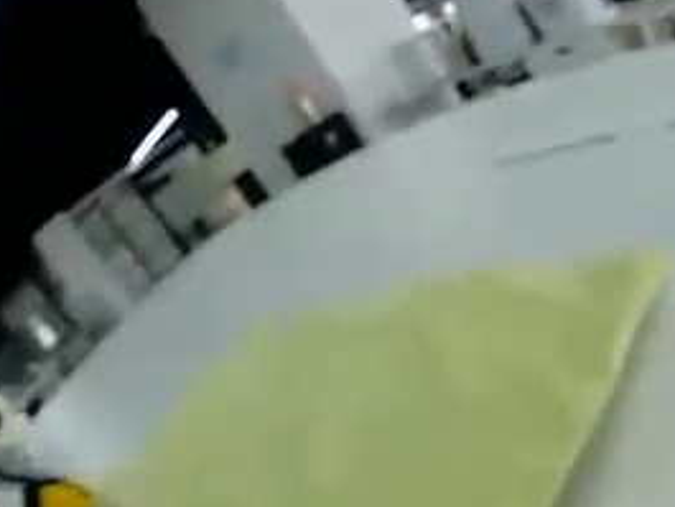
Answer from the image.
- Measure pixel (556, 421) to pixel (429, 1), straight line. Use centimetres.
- 614.7 cm
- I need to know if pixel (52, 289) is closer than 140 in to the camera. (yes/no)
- no
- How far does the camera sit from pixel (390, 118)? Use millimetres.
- 3057 mm
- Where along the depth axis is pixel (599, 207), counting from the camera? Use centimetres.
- 32.0 cm
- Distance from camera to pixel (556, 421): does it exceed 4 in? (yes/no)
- yes
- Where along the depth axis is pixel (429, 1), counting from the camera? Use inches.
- 216.4 in
